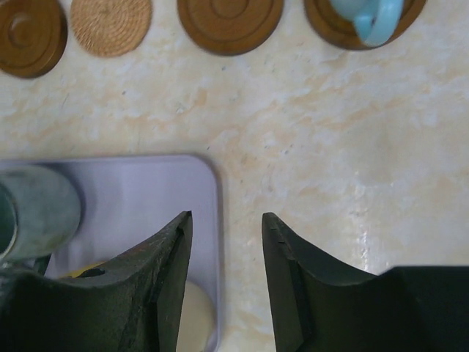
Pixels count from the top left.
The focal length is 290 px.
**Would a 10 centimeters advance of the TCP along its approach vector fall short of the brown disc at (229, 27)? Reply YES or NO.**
YES

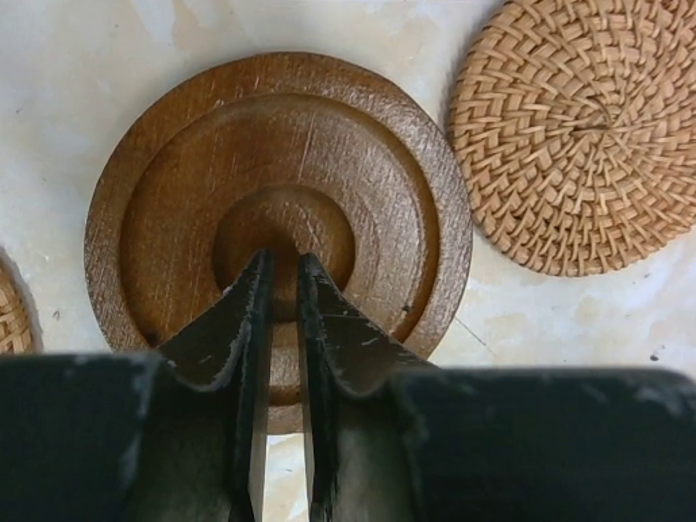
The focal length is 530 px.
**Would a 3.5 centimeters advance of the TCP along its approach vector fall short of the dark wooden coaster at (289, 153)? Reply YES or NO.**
NO

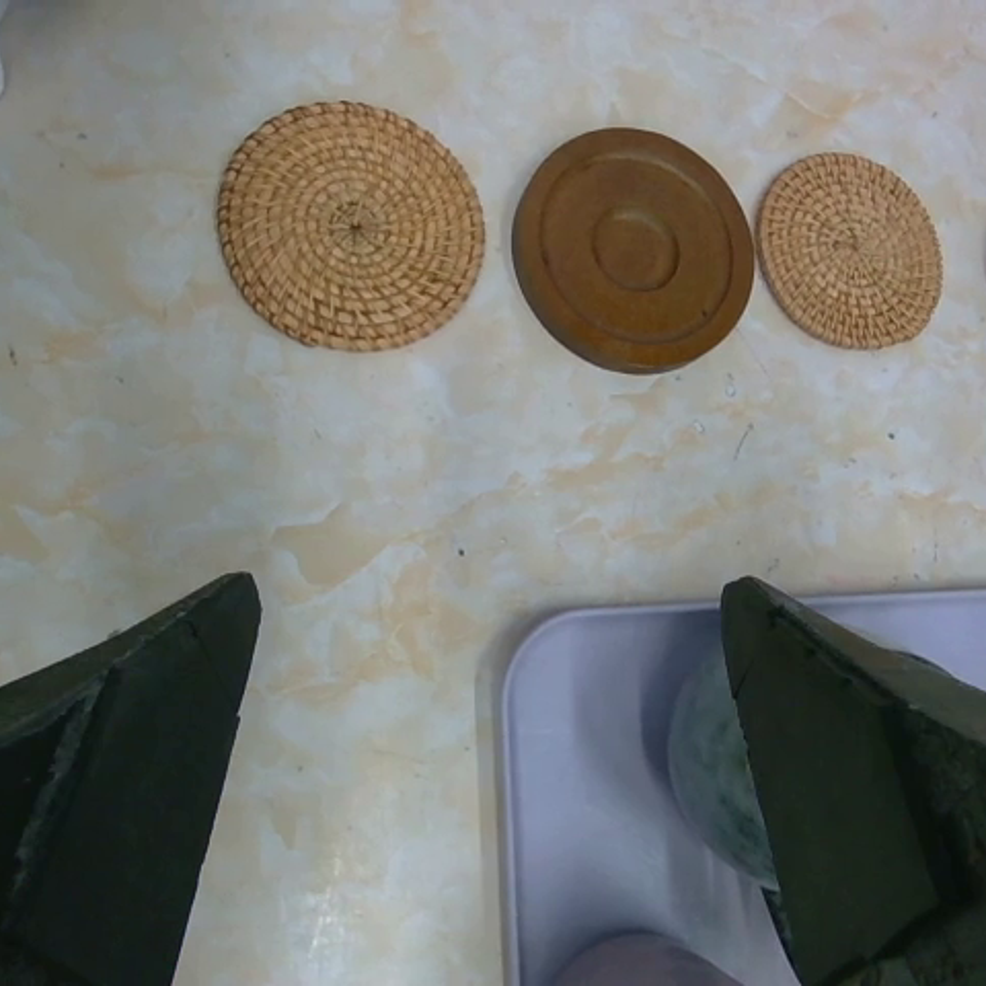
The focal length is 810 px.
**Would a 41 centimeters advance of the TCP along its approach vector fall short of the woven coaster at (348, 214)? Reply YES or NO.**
NO

